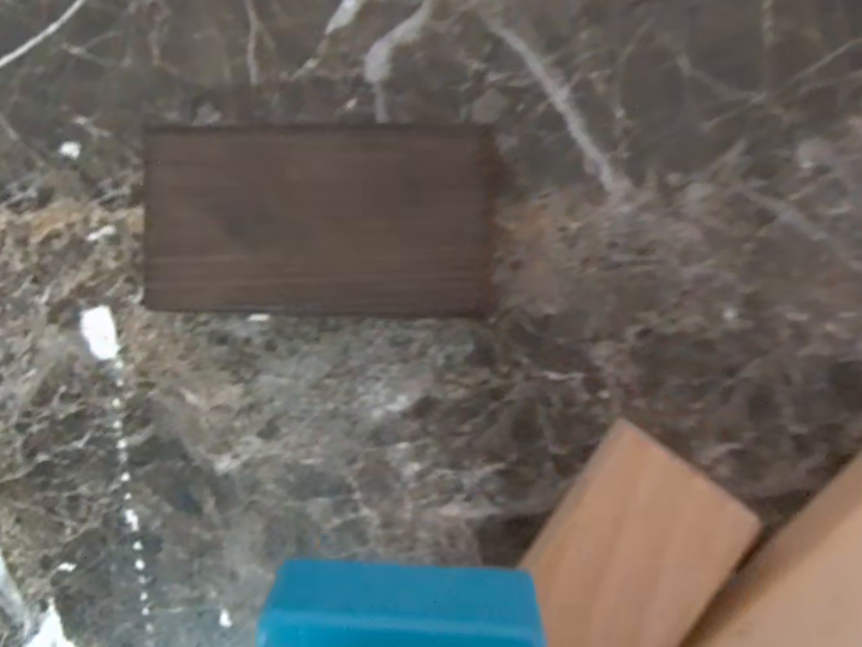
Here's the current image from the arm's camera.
Need the dark brown rectangular block at (322, 217)'s length. (in cm) Roughly is fine. Answer in JSON.
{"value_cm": 6}
depth of the dark brown rectangular block at (322, 217)
(in cm) Roughly is fine. Answer in JSON.
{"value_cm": 13}
